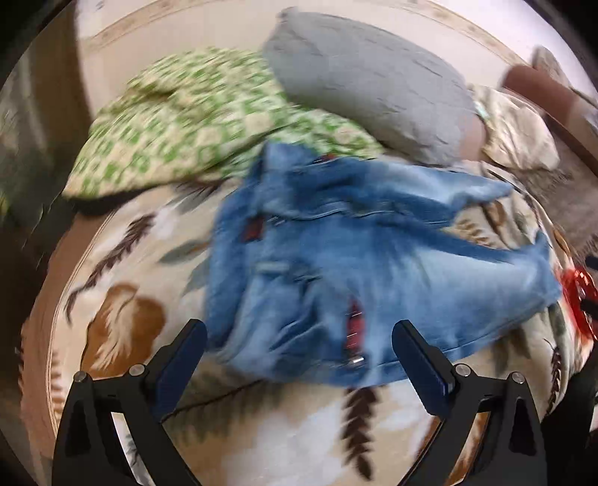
camera proximity the spot at pixel (358, 197) vs the spot at pixel (314, 356)	the spot at pixel (314, 356)
farther from camera (the spot at pixel (297, 311) vs the spot at pixel (128, 258))	the spot at pixel (128, 258)
the spot at pixel (139, 255) distance from the spot at pixel (358, 197)	32.4 centimetres
depth of the spot at pixel (139, 255)	27.3 centimetres
camera-to-spot at pixel (182, 205) distance	33.7 centimetres
Euclidean the spot at pixel (128, 258)–the spot at pixel (297, 311)	25.7 centimetres
